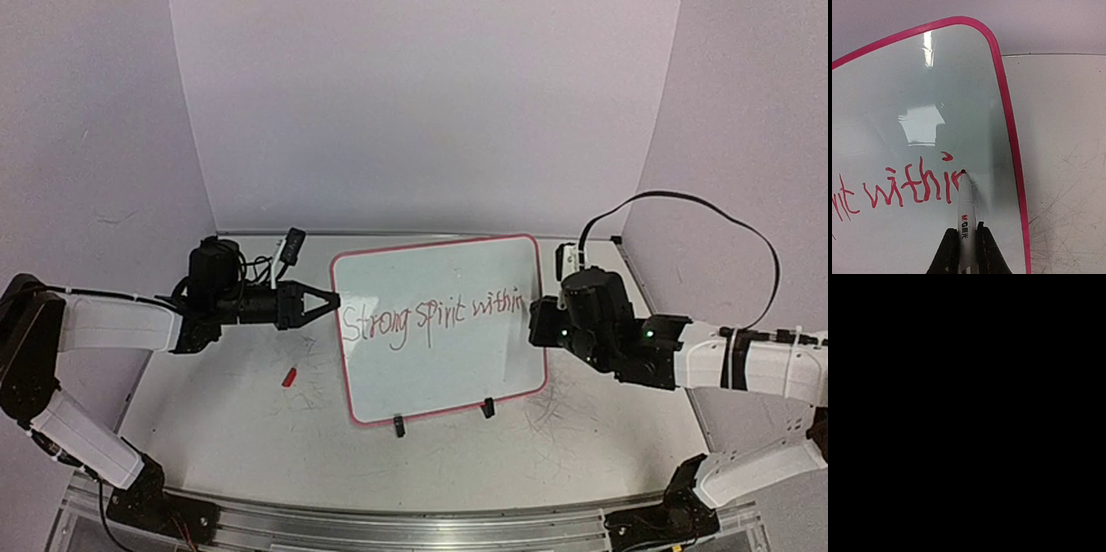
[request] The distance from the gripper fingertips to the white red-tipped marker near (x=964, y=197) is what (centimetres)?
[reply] 2.8 centimeters.
